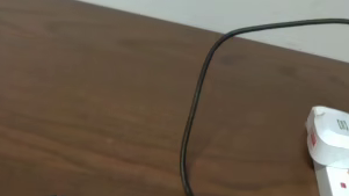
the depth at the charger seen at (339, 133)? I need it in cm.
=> around 32.3 cm
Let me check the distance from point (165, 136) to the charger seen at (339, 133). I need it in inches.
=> around 6.6 in
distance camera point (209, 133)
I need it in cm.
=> around 39.3 cm
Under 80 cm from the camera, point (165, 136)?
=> yes
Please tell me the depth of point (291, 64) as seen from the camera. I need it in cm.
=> around 55.5 cm
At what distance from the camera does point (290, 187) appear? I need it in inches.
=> around 13.3 in
